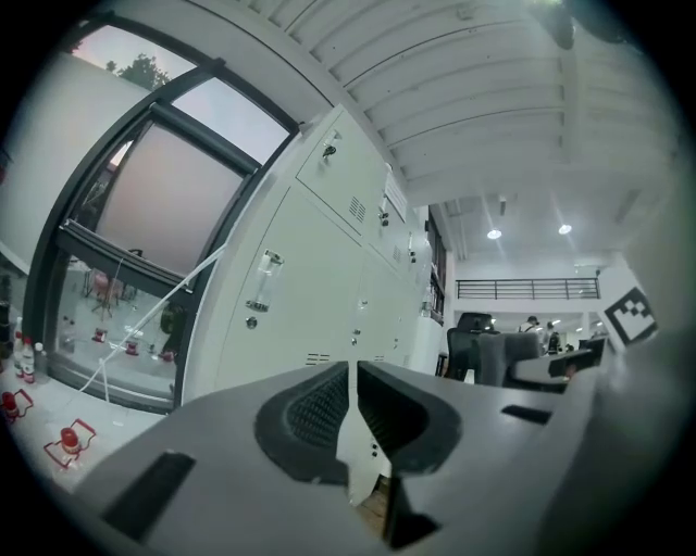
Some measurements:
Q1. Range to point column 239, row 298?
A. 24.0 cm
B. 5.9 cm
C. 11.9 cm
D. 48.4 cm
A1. A

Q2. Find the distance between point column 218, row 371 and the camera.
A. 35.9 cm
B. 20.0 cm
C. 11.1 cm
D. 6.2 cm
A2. B

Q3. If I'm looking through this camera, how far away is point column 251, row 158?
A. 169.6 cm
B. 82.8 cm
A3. B

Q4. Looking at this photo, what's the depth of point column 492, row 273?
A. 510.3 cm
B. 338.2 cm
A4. A

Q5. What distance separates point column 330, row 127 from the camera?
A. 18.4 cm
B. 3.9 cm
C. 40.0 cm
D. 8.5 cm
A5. C

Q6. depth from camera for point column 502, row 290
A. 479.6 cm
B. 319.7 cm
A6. A

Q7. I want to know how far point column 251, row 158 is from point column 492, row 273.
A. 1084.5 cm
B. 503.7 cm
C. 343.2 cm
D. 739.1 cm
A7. D

